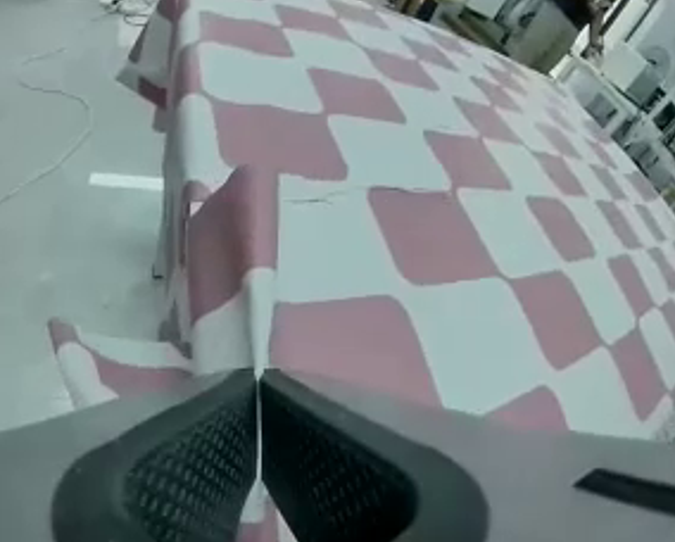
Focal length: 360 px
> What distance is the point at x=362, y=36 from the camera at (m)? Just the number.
0.37
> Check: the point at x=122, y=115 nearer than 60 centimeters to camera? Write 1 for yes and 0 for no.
0
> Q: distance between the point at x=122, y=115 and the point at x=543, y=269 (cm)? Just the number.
148
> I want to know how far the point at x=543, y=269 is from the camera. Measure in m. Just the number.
0.28
